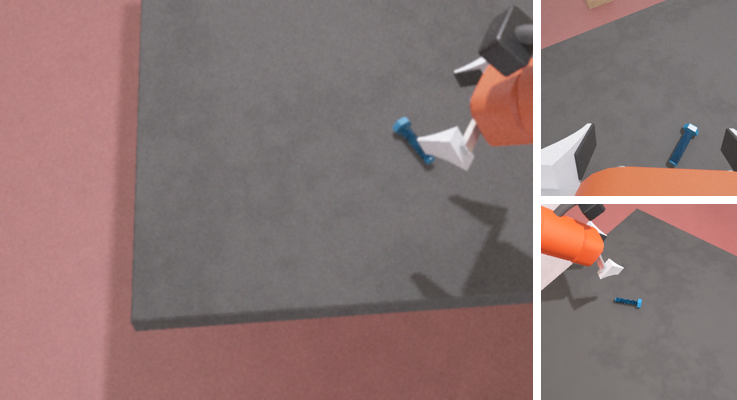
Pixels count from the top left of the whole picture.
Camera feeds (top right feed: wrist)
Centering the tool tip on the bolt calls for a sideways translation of 4.3 cm right.
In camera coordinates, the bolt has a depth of 20.9 cm.
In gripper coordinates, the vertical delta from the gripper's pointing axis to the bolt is 7.2 cm down.
